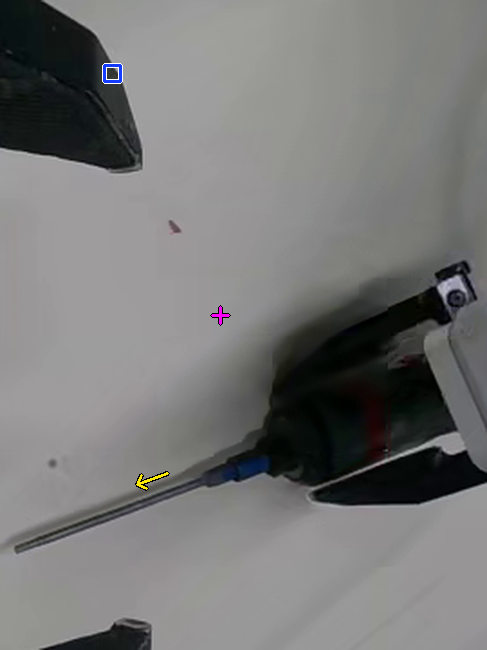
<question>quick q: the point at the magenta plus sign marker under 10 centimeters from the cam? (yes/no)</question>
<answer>no</answer>
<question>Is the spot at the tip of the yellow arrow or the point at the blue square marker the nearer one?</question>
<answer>Between the point at the blue square marker and the spot at the tip of the yellow arrow, the nearer to the camera turns out to be the point at the blue square marker.</answer>
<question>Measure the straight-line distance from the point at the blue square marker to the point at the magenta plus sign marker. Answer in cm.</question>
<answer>The distance of the point at the blue square marker from the point at the magenta plus sign marker is about 19.3 centimeters.</answer>
